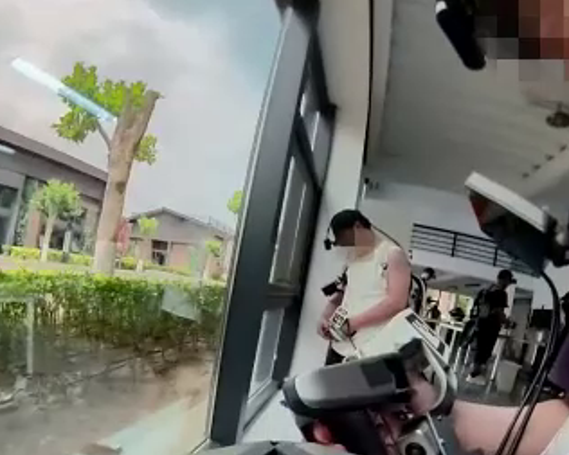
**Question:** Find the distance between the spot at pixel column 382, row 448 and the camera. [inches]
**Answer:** 6.1

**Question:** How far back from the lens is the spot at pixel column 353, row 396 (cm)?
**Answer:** 14.8

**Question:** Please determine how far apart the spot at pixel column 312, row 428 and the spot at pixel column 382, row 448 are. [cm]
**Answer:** 6.0

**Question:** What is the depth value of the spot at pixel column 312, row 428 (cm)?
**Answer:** 15.9

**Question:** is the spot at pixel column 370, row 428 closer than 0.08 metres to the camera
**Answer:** no

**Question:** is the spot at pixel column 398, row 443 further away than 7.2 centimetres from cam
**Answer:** yes

